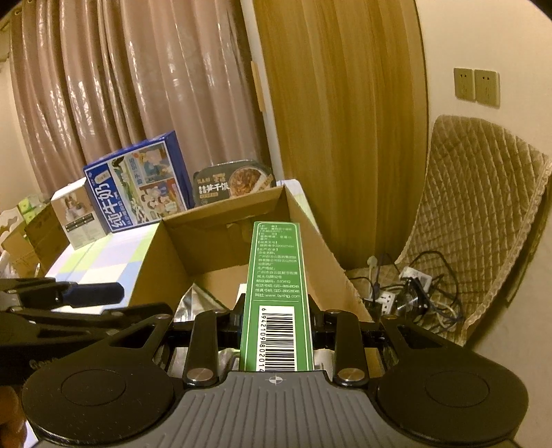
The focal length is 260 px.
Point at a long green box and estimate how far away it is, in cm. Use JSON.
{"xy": [276, 341], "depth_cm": 9.1}
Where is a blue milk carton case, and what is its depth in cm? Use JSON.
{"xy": [140, 184], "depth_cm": 59.8}
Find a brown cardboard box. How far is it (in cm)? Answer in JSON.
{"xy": [202, 244], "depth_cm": 41.9}
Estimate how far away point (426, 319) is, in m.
0.577
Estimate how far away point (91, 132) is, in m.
1.226
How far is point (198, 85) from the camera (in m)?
1.207
